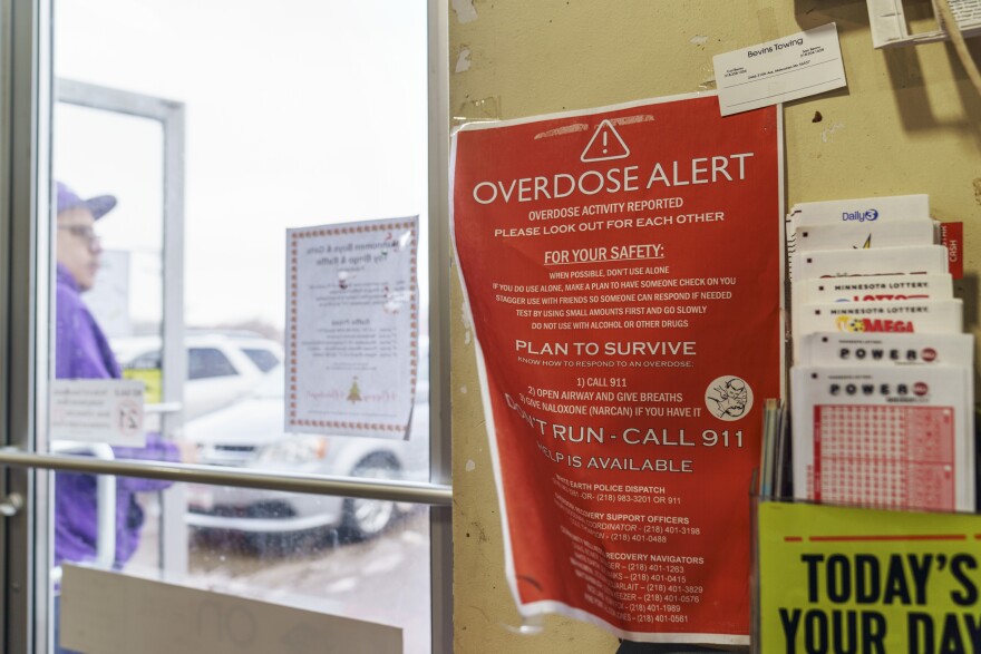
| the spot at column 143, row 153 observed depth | 325.7 centimeters |
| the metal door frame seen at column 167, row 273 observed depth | 322.2 centimeters |
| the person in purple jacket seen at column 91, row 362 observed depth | 335.5 centimeters |
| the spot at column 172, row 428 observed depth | 319.0 centimeters |
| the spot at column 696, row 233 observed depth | 200.3 centimeters |
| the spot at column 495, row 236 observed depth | 215.2 centimeters |
